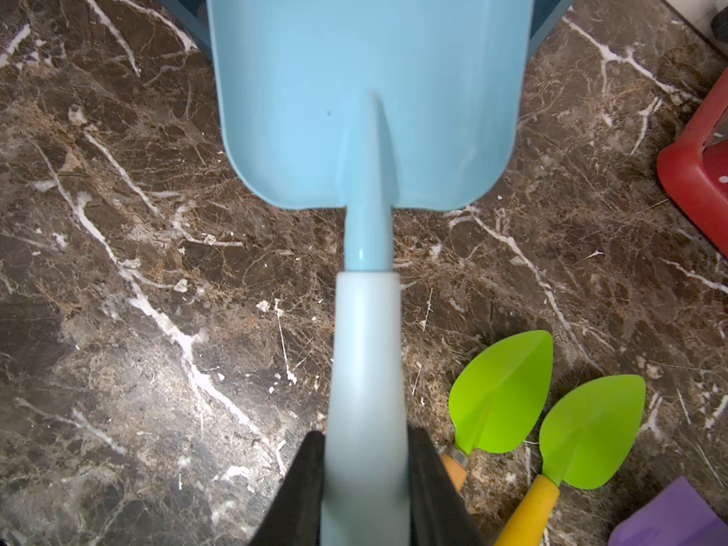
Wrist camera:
Give me the range from the camera to the shovel located at (x=366, y=118).
[A] 8.8cm
[B] 4.3cm
[C] 18.1cm
[D] 37.2cm
-> A
Give me the range from the camera to the spot at (x=603, y=505).
[A] 169.5cm
[B] 90.3cm
[C] 25.6cm
[D] 48.1cm
-> C
Give me the range from the camera to the spot at (x=676, y=33).
[A] 31.9cm
[B] 10.1cm
[C] 56.6cm
[D] 17.9cm
-> A
Give me the range from the camera to the spot at (x=27, y=289).
[A] 10.6cm
[B] 22.6cm
-> B
Give me the range from the camera to the spot at (x=85, y=354).
[A] 12.1cm
[B] 6.5cm
[C] 22.6cm
[D] 42.1cm
-> C
Give me the range from the camera to the spot at (x=7, y=133).
[A] 43.7cm
[B] 81.1cm
[C] 23.5cm
-> C
